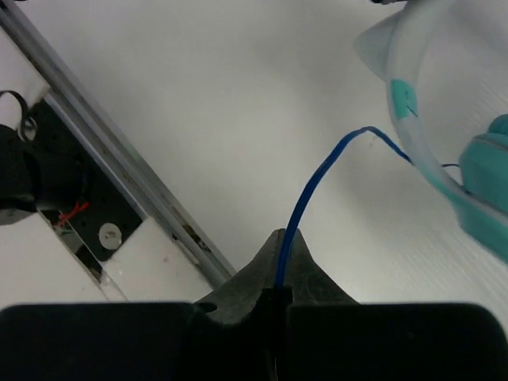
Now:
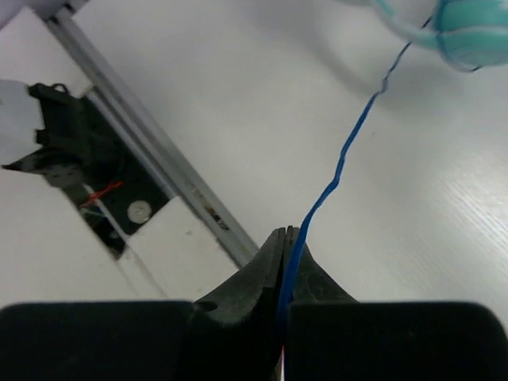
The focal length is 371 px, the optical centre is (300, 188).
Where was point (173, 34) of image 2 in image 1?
[129, 14]
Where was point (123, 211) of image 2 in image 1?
[94, 235]
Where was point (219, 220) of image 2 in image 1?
[199, 241]
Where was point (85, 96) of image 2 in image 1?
[42, 100]
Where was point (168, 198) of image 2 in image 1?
[141, 219]
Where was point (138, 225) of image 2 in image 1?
[111, 251]
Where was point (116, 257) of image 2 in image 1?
[98, 281]
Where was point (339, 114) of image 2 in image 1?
[331, 112]
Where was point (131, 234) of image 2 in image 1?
[105, 261]
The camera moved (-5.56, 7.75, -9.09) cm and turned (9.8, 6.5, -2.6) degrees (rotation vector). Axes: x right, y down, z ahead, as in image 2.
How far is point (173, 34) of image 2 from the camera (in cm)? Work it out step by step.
Match in image 1: (129, 14)
Lens distortion: small
Corrected for the turn = (129, 14) rotated by (-9.8, -6.5, 2.6) degrees = (95, 71)
Parallax in x = 95 - 173 = -78 px
Pixels from centre = 95 - 300 = -205 px
Depth = (focal length × move right - pixels from centre × move ahead) / parallax = (371 × (-5.56) - (-205) × (-9.09)) / (-78) = (-2062.76 - 1863.45) / (-78) = -3926.21 / (-78) = 50.3 cm
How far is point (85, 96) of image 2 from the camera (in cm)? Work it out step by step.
Match in image 1: (42, 100)
Lens distortion: small
Corrected for the turn = (42, 100) rotated by (-9.8, -6.5, 2.6) degrees = (-14, 147)
Parallax in x = -14 - 85 = -99 px
Pixels from centre = -14 - 300 = -314 px
Depth = (focal length × move right - pixels from centre × move ahead) / parallax = (371 × (-5.56) - (-314) × (-9.09)) / (-99) = (-2062.76 - 2854.26) / (-99) = -4917.02 / (-99) = 49.7 cm
